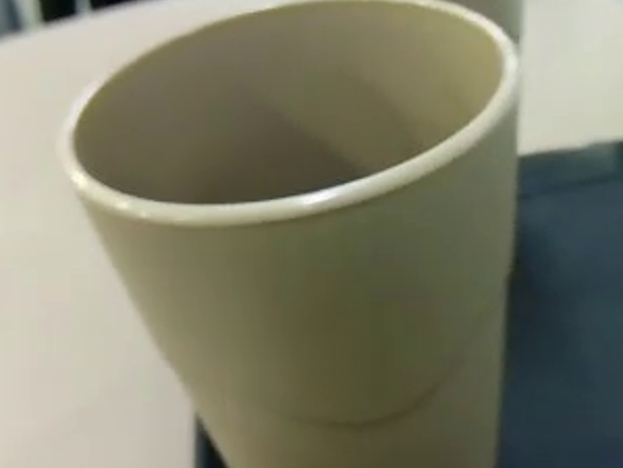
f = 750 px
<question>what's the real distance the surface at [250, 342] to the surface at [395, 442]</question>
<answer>4 cm</answer>
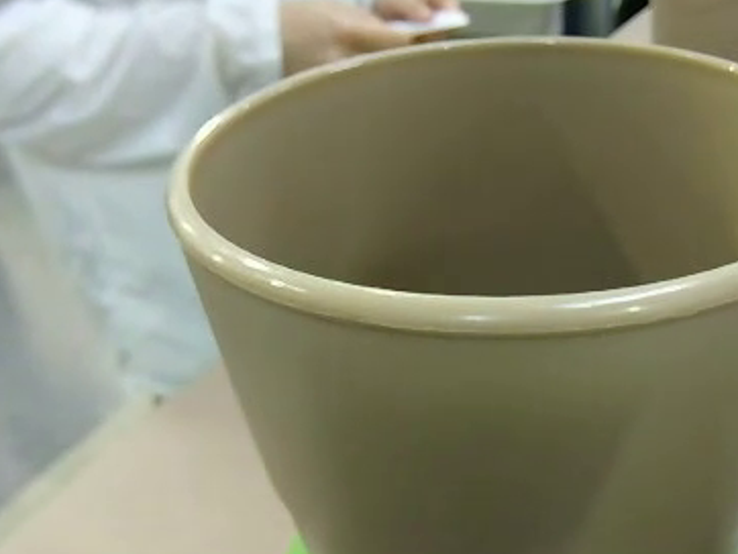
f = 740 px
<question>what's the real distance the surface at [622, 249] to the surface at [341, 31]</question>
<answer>42 cm</answer>
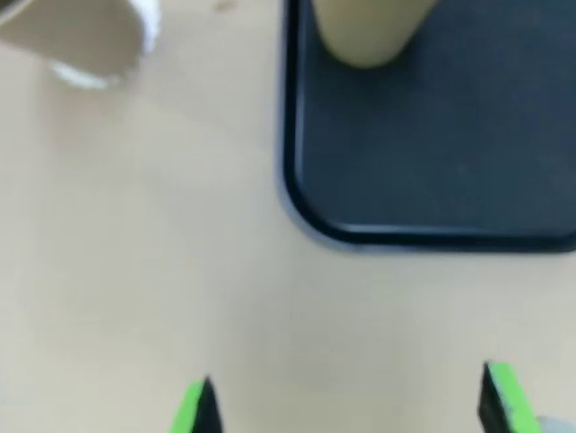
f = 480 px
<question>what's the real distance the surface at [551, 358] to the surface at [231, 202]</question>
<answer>28 cm</answer>
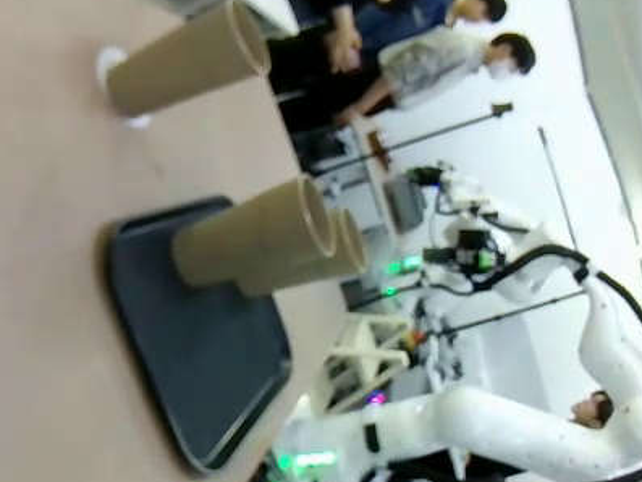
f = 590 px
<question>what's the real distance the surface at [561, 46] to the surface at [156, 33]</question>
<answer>336 cm</answer>
